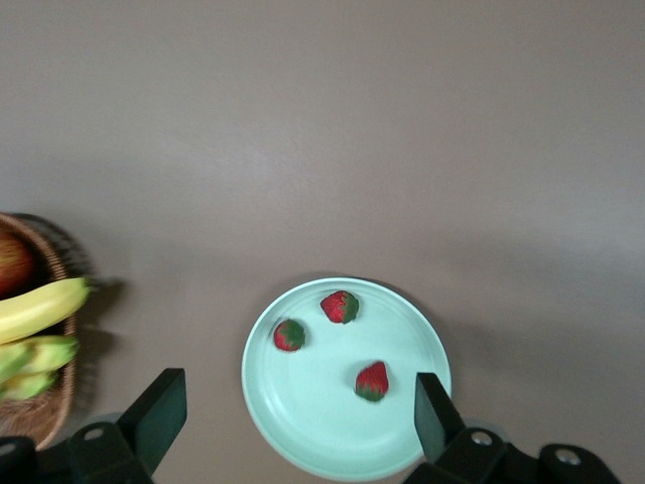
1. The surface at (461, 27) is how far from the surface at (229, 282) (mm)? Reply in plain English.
Straight-line distance, the surface at (229, 282) to the surface at (461, 27): 326 mm.
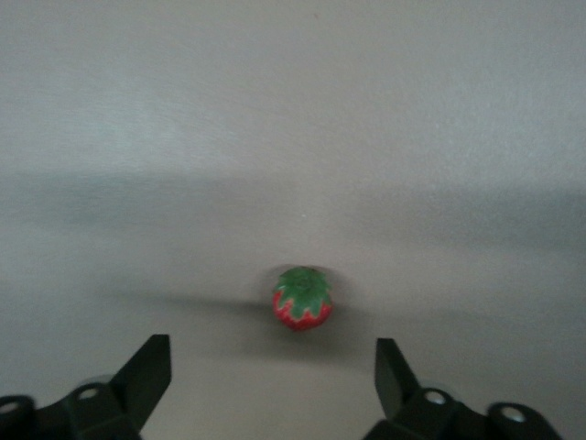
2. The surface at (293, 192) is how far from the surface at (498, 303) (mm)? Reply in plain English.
Straight-line distance, the surface at (498, 303) to the surface at (293, 192): 124 mm.
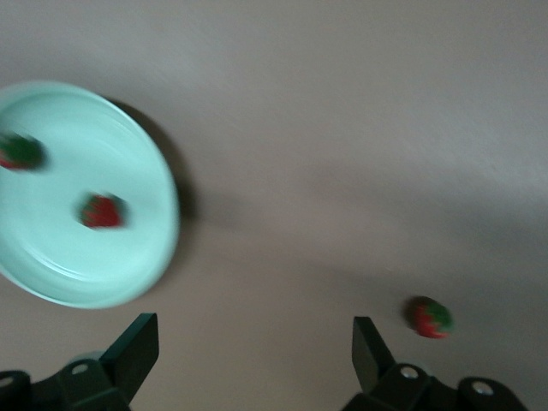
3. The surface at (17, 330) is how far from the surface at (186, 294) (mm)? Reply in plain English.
Straight-line distance, the surface at (186, 294) to the surface at (17, 330): 196 mm.
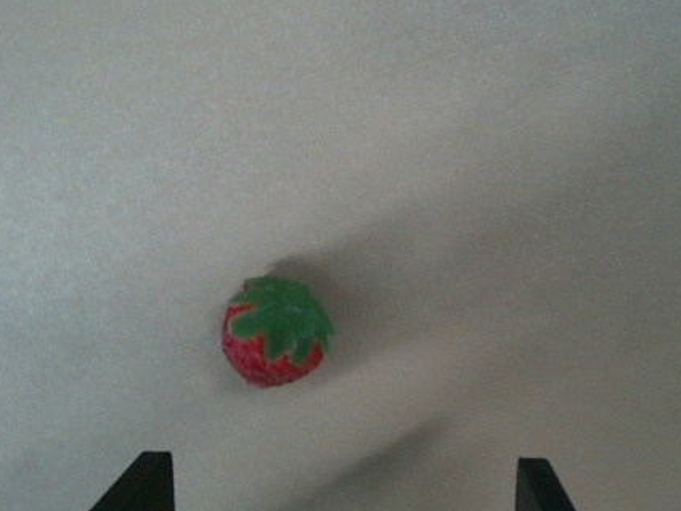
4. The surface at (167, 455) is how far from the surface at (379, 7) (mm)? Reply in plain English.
Straight-line distance, the surface at (379, 7) to the surface at (167, 455): 130 mm.
